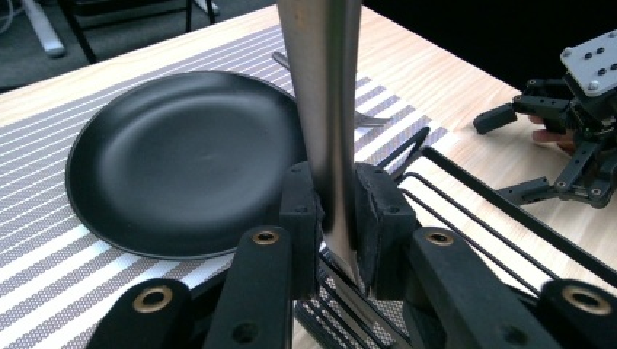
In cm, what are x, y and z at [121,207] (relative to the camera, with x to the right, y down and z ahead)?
(-14.9, 2.6, 25.0)

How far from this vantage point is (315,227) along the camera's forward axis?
7.7 cm

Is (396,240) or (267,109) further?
(267,109)

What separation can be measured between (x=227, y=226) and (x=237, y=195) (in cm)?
3.1

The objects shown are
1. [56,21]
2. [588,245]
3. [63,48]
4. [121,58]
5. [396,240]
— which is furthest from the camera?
[56,21]

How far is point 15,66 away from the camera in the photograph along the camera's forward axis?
130.6 centimetres

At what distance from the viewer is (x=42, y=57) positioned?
4.444 feet

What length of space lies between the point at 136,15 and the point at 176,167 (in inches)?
67.46

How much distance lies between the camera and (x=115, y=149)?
0.925ft

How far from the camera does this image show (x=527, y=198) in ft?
0.903

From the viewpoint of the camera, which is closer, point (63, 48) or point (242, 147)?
point (242, 147)

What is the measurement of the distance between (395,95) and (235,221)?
250mm

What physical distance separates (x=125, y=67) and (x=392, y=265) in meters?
0.404

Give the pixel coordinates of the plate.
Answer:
(181,163)

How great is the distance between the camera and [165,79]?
317 mm

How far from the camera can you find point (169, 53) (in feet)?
1.298

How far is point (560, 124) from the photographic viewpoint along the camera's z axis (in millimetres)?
300

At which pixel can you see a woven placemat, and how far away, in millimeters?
(45,240), 239 millimeters

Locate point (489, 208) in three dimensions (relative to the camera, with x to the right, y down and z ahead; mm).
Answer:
(169, 32, 293)
